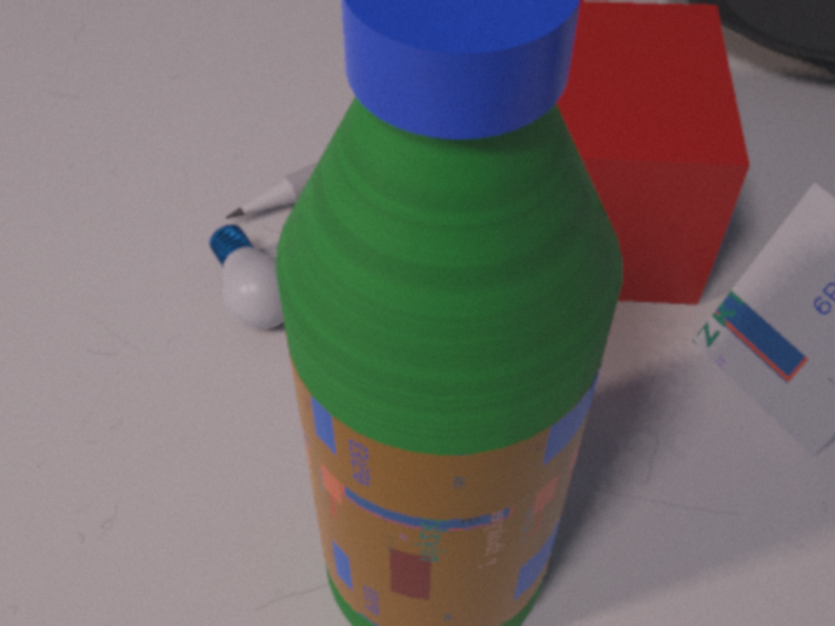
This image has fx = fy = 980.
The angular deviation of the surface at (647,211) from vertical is 0°.
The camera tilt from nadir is 38°.
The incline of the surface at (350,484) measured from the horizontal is 90°.
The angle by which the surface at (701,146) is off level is 0°.
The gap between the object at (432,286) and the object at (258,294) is 0.054m.
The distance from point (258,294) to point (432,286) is 0.155m.
